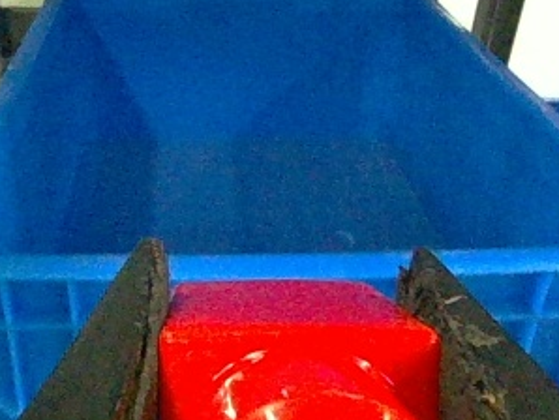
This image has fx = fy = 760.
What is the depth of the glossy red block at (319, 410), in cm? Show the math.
Physical size ≈ 2.8 cm
Edges: (162, 410), (438, 410)
Size in pixels = 438 − 162 = 276 px
Distance from the camera = focal length × physical size ÷ size in pixels = 760 × 2.8 ÷ 276 = 7.7 cm
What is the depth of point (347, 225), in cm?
62.4
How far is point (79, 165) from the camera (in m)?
0.678
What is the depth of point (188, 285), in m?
0.093
